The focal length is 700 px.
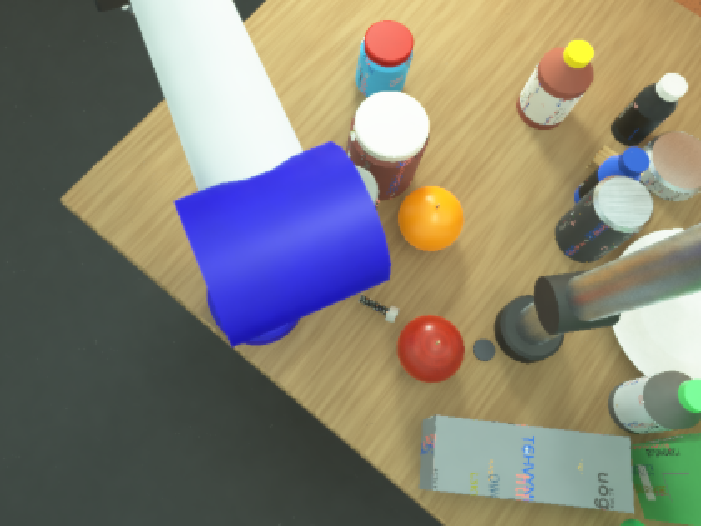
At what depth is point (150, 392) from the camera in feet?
4.53

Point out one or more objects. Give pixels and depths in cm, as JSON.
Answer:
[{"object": "bottle", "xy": [556, 85], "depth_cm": 80.9}, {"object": "can", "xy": [676, 167], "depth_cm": 86.2}]

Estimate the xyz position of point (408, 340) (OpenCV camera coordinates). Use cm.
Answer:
(6.1, 8.0, 75.2)

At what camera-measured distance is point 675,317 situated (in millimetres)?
841

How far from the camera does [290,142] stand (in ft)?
1.26

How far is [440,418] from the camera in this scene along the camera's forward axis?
0.72 m

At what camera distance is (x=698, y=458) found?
656 millimetres

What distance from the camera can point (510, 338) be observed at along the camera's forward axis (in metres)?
0.78

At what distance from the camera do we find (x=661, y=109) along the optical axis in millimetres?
818

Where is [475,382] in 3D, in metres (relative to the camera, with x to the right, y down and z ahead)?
(0.140, 0.132, 0.803)

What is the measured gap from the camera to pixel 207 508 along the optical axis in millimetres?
1332
